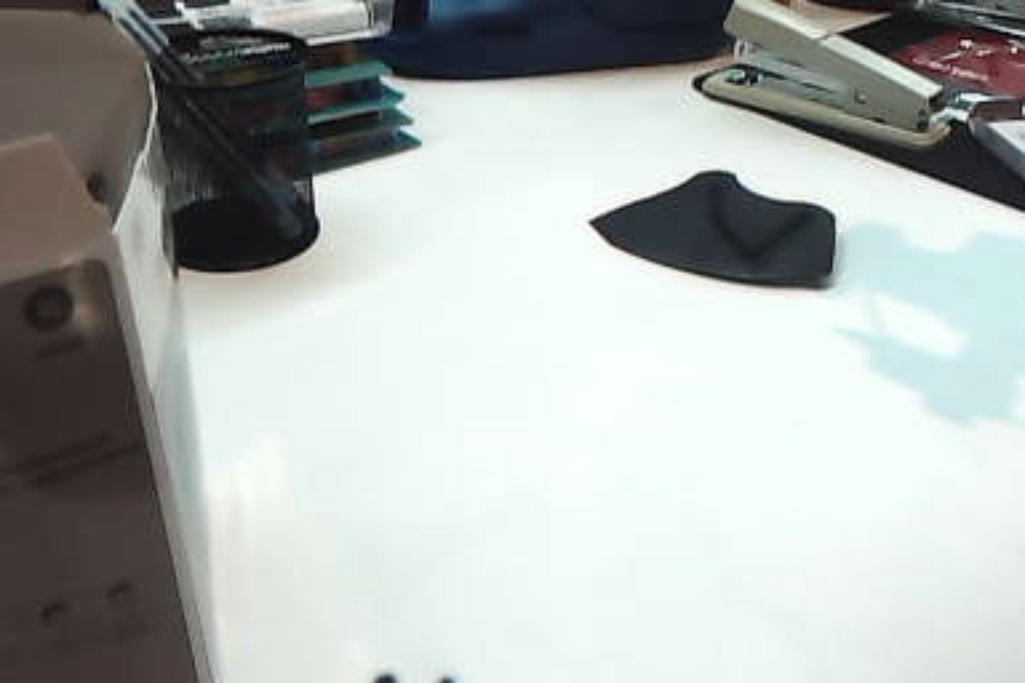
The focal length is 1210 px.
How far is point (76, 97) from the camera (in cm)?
36.6
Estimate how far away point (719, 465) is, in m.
0.467
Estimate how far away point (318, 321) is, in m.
0.558
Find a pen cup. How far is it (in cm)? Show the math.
Position in the image: (230, 116)
Edge pixels: (228, 29), (246, 269)
Size in the image = sqrt((246 - 228)^2 + (269 - 29)^2) = 241 px
True size: about 12.5 cm
Distance = focal length * true size / size in the image = 1210 * 12.5 / 241 = 62.8 cm
